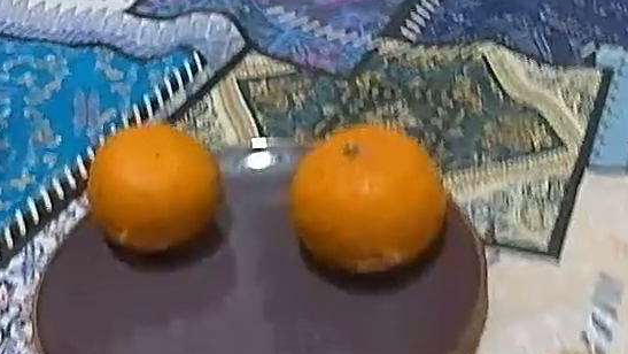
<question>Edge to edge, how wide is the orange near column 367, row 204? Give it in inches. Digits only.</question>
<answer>2.5</answer>
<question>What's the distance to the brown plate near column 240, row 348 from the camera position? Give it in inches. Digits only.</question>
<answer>11.2</answer>
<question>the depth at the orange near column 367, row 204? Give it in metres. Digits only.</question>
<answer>0.286</answer>
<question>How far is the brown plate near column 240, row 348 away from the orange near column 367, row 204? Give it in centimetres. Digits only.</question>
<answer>7.9</answer>
